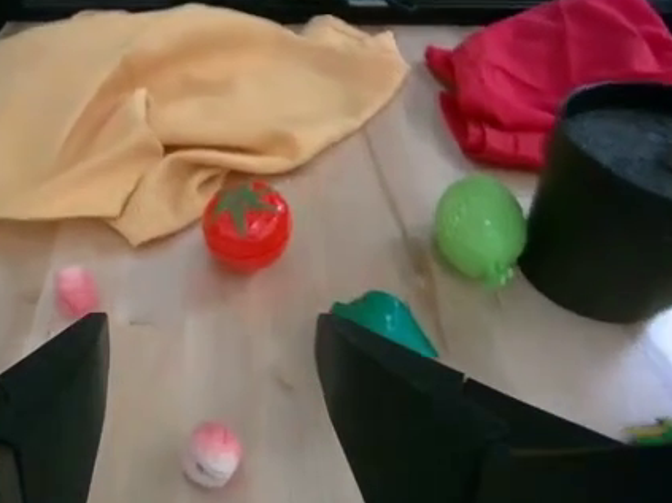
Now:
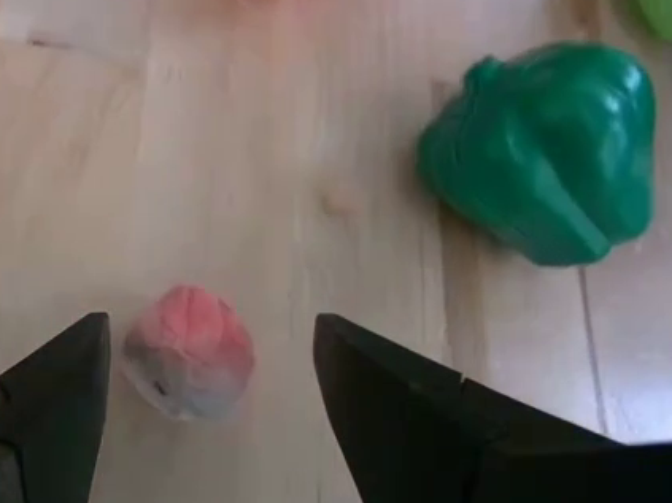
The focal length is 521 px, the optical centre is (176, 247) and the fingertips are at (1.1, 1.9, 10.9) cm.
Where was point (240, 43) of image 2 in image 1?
[229, 313]
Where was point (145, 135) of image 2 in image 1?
[186, 362]
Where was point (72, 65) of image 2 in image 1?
[149, 333]
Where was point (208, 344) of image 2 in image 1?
[217, 442]
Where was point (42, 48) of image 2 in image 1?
[134, 325]
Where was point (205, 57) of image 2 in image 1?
[212, 322]
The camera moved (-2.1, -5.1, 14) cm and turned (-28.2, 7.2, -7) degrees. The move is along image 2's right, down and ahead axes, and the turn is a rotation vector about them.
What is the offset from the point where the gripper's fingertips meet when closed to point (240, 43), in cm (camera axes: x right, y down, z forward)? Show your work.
Match in image 1: (229, 313)
Lens distortion: small
Corrected for the turn = (229, 313) rotated by (28.2, -7.2, 7) degrees = (171, 50)
Disparity in x = 171 - 240 = -69 px
Pixels from centre = 171 - 176 = -5 px
Depth = (focal length × move right - pixels from centre × move ahead) / disparity = (521 × (-2.1) - (-5) × 14) / (-69) = (-1094.1 - (-70)) / (-69) = -1024.1 / (-69) = 14.8 cm
Right of the camera = (x - centre x) × depth / focal length = (240 - 176) × 14.8 / 521 = 1.8 cm
Down from the camera = (y - centre y) × depth / focal length = (43 - 247) × 14.8 / 521 = -5.8 cm
From the fingertips = (right, down, depth) - fingertips = (1.8, -5.8, 14.8) - (1.1, 1.9, 10.9) = (0.7, -7.7, 3.9) cm
Would the fingertips close on that exact spot? no
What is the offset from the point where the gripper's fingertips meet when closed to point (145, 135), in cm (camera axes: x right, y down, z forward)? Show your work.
Match in image 1: (186, 362)
Lens distortion: small
Corrected for the turn = (186, 362) rotated by (28.2, -7.2, 7) degrees = (121, 96)
Disparity in y = 96 - 135 = -39 px
Pixels from centre = 96 - 247 = -151 px
Depth = (focal length × move down - pixels from centre × move ahead) / disparity = (521 × (-5.1) - (-151) × 14) / (-39) = (-2657.1 - (-2114)) / (-39) = -543.1 / (-39) = 13.9 cm
Right of the camera = (x - centre x) × depth / focal length = (145 - 176) × 13.9 / 521 = -0.8 cm
Down from the camera = (y - centre y) × depth / focal length = (135 - 247) × 13.9 / 521 = -3.0 cm
From the fingertips = (right, down, depth) - fingertips = (-0.8, -3.0, 13.9) - (1.1, 1.9, 10.9) = (-1.9, -4.9, 3.0) cm
Would the fingertips close on that exact spot? no
